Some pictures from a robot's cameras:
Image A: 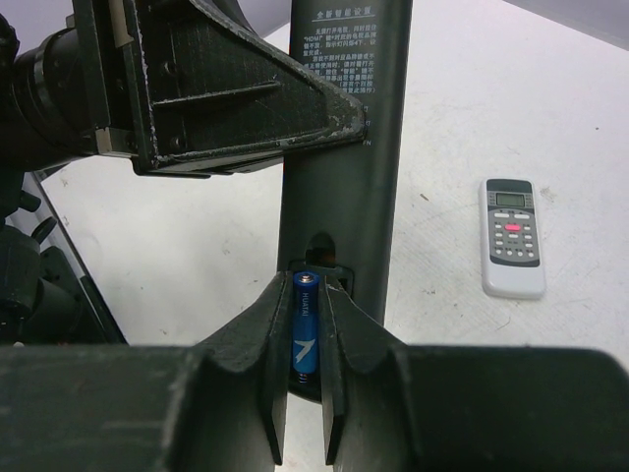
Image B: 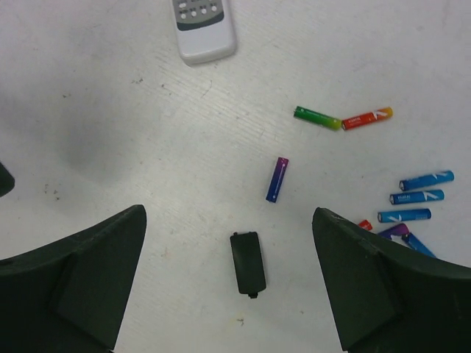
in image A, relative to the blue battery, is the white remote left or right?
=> right
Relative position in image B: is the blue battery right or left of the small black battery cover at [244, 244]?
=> right
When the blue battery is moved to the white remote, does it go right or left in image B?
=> left
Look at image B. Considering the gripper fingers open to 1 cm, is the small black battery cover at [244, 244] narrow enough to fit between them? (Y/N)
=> N
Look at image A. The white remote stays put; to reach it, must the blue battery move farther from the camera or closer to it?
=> farther
